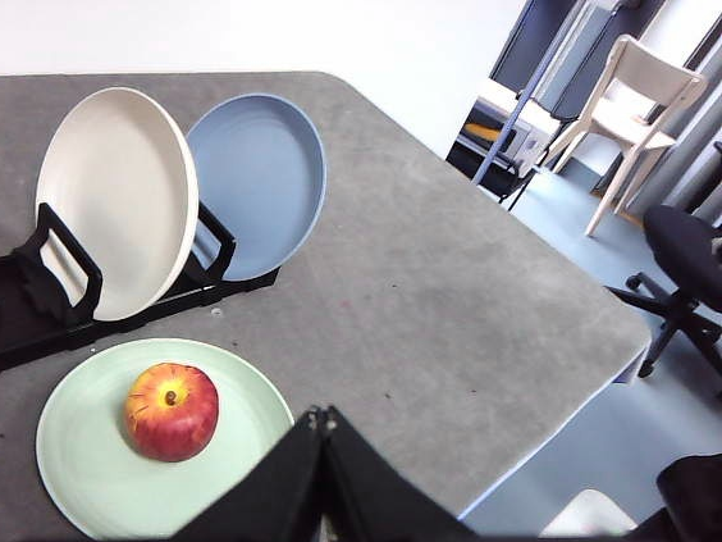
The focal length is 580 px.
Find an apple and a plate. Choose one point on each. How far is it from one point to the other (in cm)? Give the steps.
Apple: at (172, 406), depth ~ 44.1 cm
Plate: at (112, 492), depth ~ 43.4 cm
Offset in the image plane ~ 7.5 cm
Depth offset = 44.1 - 43.4 = 0.7 cm
Distance = sqrt(offset in the image plane**2 + depth offset**2) = sqrt(7.5**2 + 0.7**2) = 7.5 cm
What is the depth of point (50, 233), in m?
0.558
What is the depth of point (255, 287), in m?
0.639
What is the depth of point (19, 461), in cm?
43.3
